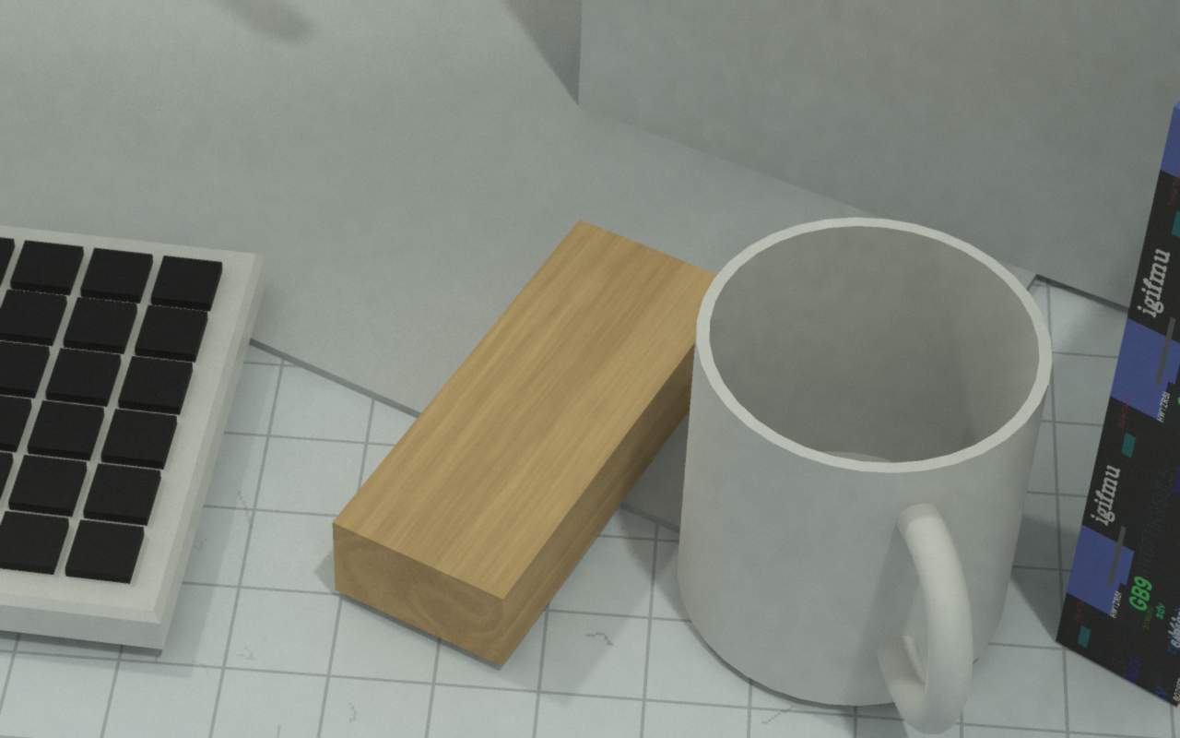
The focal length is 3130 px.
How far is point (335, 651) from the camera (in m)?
0.775
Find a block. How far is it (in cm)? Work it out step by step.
Pixel: (527, 446)
Edges: (450, 376), (621, 502)
Apparent span = √((621 − 450)² + (502 − 376)²) = 212 px
Physical span ≈ 5.4 cm
Depth = focal length × physical span / apparent span = 3130 × 5.4 / 212 = 79.7 cm
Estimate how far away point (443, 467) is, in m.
0.780
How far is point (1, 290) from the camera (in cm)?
83.5
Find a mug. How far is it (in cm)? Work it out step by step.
Pixel: (847, 533)
Edges: (803, 699), (898, 221)
Apparent span = √((898 − 803)² + (699 − 221)²) = 487 px
Physical span ≈ 11.8 cm
Depth = focal length × physical span / apparent span = 3130 × 11.8 / 487 = 75.8 cm
